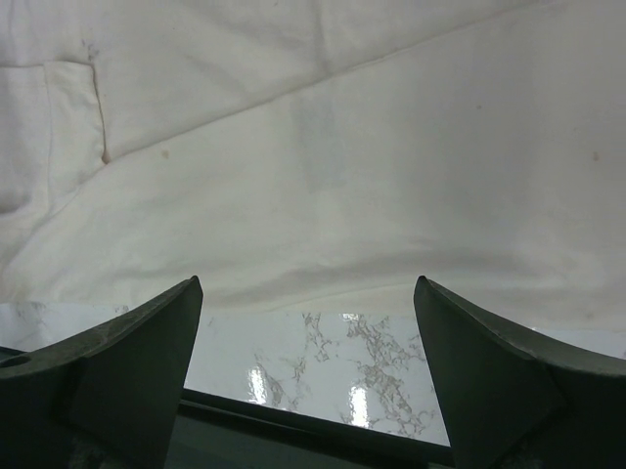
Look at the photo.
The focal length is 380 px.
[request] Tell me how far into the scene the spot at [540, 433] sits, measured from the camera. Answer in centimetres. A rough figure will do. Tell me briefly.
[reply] The spot at [540, 433] appears at a camera distance of 7cm.
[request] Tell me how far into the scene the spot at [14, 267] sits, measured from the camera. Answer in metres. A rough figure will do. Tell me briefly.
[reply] The camera is separated from the spot at [14, 267] by 0.46m.
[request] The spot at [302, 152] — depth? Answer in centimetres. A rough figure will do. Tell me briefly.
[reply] The distance from the camera to the spot at [302, 152] is 26cm.
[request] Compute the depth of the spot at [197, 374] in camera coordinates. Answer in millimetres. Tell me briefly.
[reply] The spot at [197, 374] is at a depth of 371mm.
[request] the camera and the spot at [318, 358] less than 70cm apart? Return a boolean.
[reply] True
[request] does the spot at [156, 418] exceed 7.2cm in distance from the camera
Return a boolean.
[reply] True
